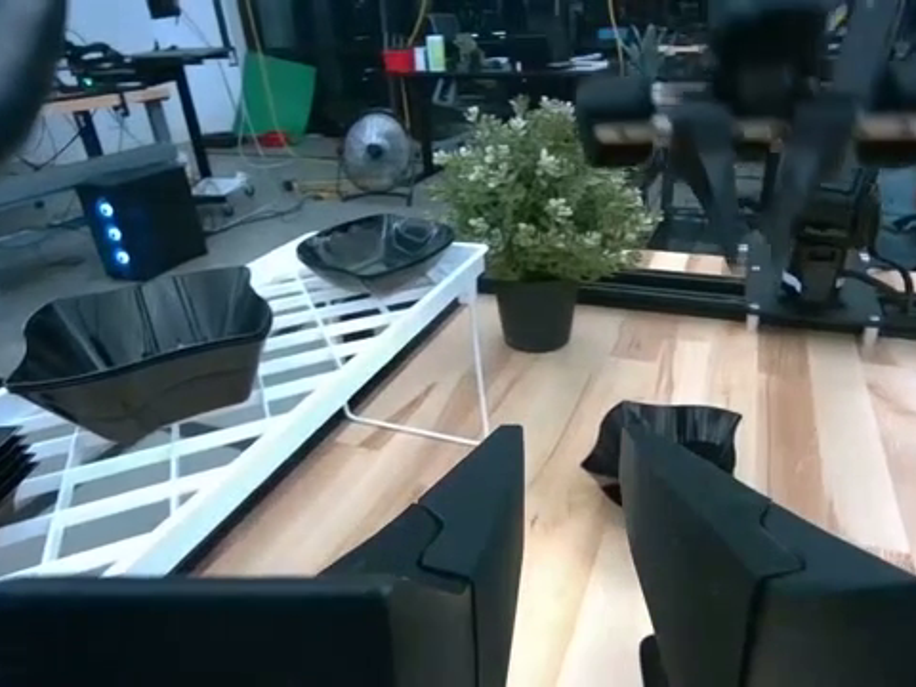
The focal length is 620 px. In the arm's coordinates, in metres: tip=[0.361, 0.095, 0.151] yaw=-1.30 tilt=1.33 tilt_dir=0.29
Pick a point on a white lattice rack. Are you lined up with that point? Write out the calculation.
White lattice rack: pixel (123, 506)
Where the gripper would land if it went straight down: below the image
Error right in the image ≈ -0.148 m
Error up in the image ≈ 0.061 m
Image right, in the arm's axes = (cos(yaw), sin(yaw)) = (cos(-1.30), sin(-1.30)) = (0.267, -0.964)
Image up, in the arm's axes = (-sin(yaw), cos(yaw)) = (0.964, 0.267)
Move = error right · image right + error up · image up = -0.148 · (0.267, -0.964) + 0.061 · (0.964, 0.267) = (0.019, 0.159) m
New position = tip + move = (0.361, 0.095) + (0.019, 0.159) = (0.380, 0.254) m
Length of the move = √(0.019² + 0.159²) = 0.160 m
Lined up (within 0.02 m)? 0.160 ≥ 0.02, so no
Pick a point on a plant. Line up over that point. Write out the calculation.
Plant: pixel (560, 218)
Where the gripper would land if it went straight down: below the image
Error right in the image ≈ 0.012 m
Error up in the image ≈ 0.381 m
Image right, in the arm's axes = (cos(yaw), sin(yaw)) = (cos(-1.30), sin(-1.30)) = (0.267, -0.964)
Image up, in the arm's axes = (-sin(yaw), cos(yaw)) = (0.964, 0.267)
Move = error right · image right + error up · image up = 0.012 · (0.267, -0.964) + 0.381 · (0.964, 0.267) = (0.370, 0.090) m
New position = tip + move = (0.361, 0.095) + (0.370, 0.090) = (0.731, 0.185) m
Length of the move = √(0.370² + 0.090²) = 0.381 m
Lined up already (within 0.02 m)? 0.381 ≥ 0.02, so no
